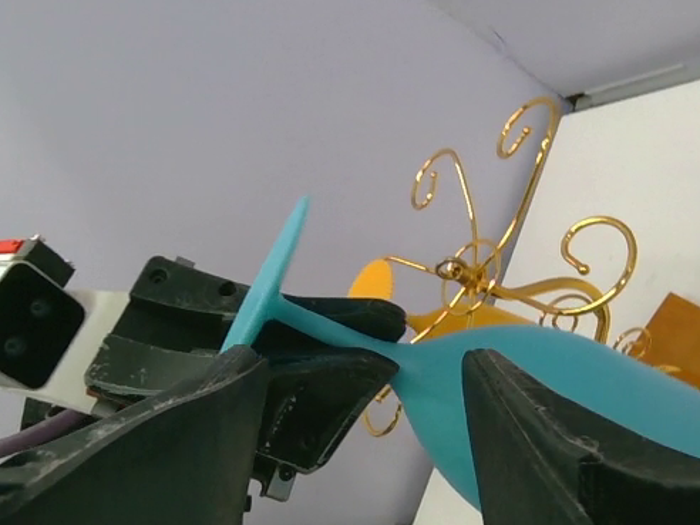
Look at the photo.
(1) Length of the straight line joining pixel (421, 349) and the rack seen at (485, 286)? In inches, please.
Solution: 7.7
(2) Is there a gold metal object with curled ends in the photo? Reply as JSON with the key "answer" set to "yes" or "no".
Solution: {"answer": "yes"}
(3) Tell me: pixel (245, 202) or pixel (598, 504), which is nearer the camera?
Solution: pixel (598, 504)
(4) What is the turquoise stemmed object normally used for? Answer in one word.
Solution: Drinking
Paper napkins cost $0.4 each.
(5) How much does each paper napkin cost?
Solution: $0.4
(6) From where this photo was taken, how far away is the rack seen at (485, 286)? In inches, please.
Solution: 14.7
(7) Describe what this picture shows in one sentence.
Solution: Black robot grippers are around a turquoise stemmed glass, with a curly gold metal rack and something yellow behind it.
(8) What distance is pixel (280, 23) from the camera at? In inches, please.
Solution: 28.9
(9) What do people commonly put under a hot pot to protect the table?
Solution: A trivet
